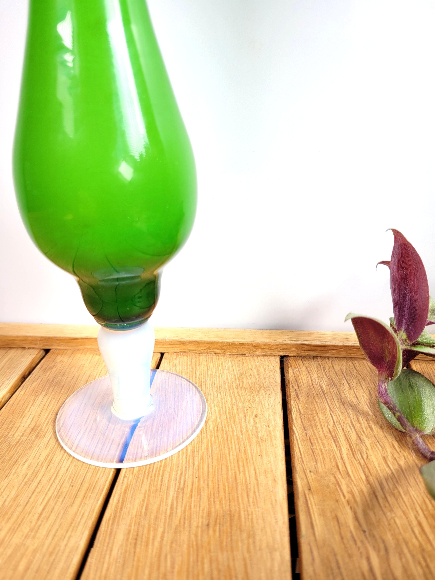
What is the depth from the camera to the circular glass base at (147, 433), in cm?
26.5
